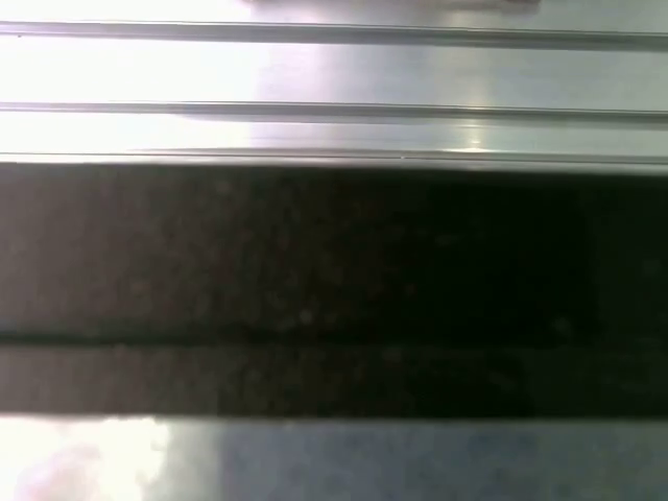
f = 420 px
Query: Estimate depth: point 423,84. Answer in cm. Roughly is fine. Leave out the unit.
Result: 20
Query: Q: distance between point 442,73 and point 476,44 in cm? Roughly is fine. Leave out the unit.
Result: 2
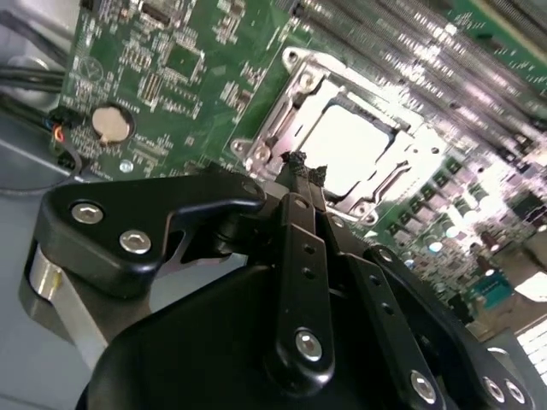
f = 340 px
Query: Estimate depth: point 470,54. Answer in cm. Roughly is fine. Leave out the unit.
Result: 16
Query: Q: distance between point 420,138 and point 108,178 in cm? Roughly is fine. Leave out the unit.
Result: 18
